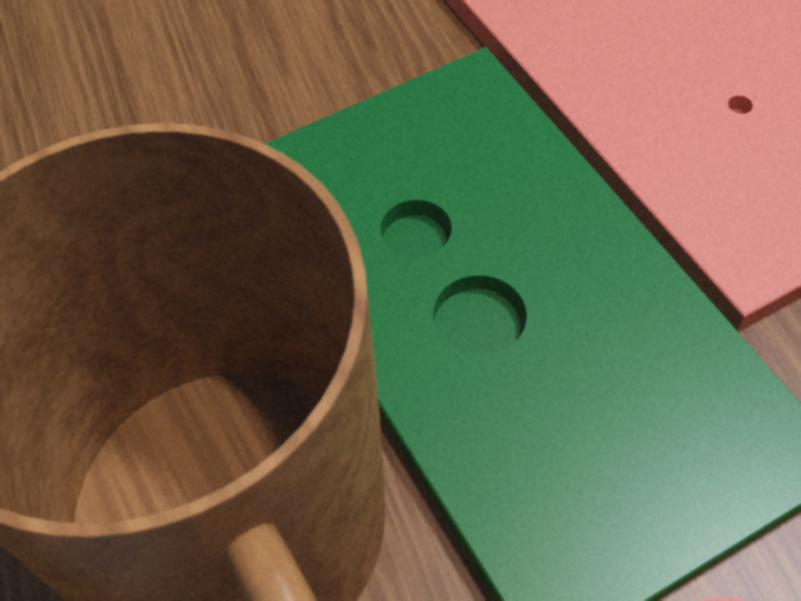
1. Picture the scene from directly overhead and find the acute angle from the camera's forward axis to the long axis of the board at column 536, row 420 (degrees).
27
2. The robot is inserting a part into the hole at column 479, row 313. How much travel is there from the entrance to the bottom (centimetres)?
0.7
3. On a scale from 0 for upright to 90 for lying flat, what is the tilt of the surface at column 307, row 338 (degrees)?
1
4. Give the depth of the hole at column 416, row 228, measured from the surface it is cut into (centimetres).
0.8
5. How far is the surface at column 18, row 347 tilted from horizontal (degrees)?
89
